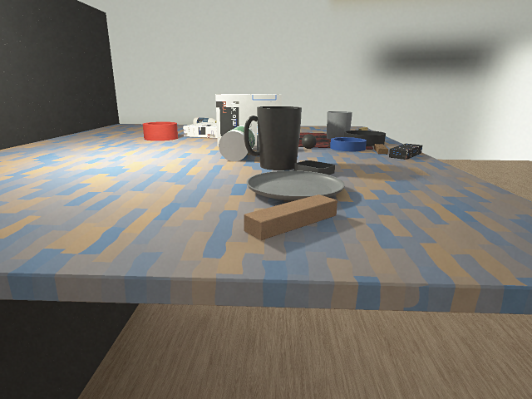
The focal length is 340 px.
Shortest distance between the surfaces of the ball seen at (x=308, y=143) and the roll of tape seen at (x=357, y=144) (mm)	40
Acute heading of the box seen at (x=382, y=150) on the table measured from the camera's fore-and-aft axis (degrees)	9
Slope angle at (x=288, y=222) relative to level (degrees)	90
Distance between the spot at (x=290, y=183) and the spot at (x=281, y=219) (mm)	206
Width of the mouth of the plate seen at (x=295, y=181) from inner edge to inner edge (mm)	150
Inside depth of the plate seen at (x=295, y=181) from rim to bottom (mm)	12
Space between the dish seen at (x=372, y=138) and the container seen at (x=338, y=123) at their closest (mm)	13
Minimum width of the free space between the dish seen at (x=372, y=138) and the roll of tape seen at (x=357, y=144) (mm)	23
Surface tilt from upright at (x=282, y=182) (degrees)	88
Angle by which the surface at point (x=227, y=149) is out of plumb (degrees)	0
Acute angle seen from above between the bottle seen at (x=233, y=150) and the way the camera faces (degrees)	6
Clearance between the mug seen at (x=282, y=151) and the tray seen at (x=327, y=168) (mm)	11
